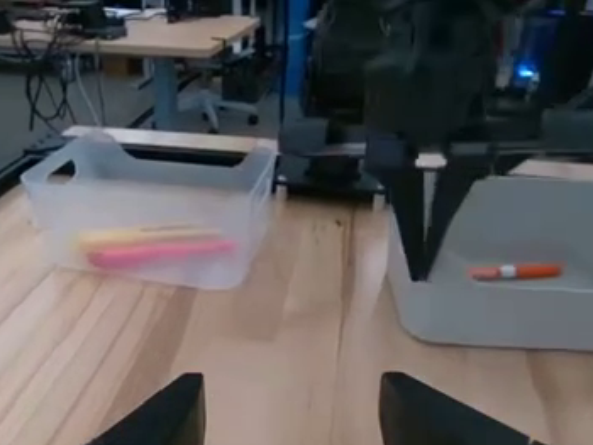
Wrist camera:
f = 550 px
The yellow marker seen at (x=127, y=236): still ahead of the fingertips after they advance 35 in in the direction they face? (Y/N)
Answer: N
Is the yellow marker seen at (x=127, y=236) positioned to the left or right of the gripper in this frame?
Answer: left
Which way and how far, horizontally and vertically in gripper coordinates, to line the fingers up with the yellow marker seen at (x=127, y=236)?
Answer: 4.4 in to the left, 1.9 in down
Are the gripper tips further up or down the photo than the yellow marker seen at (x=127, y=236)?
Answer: down
